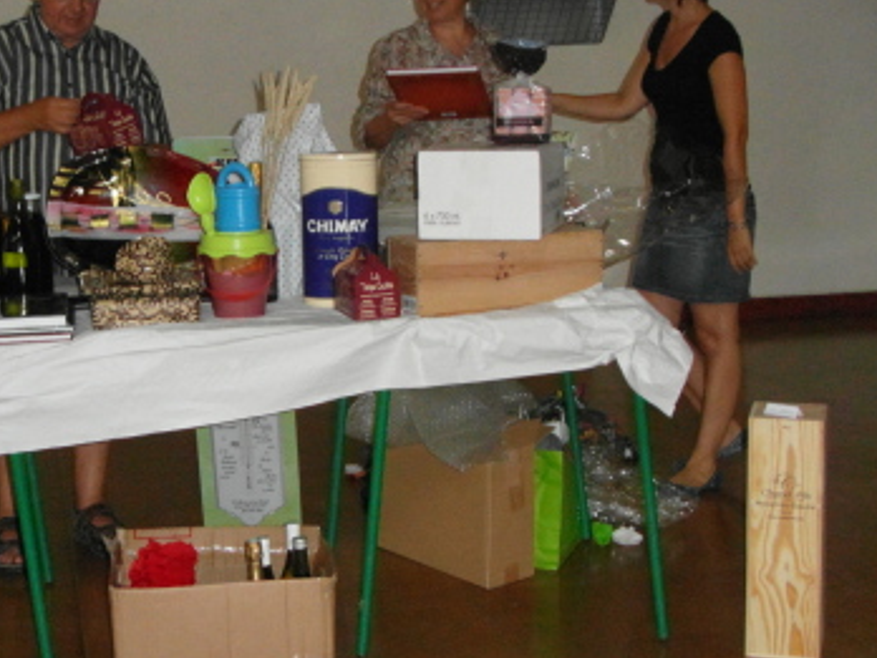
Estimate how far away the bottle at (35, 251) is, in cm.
374.4
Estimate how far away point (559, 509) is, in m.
4.119
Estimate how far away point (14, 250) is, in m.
3.638
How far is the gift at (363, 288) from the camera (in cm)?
351.4
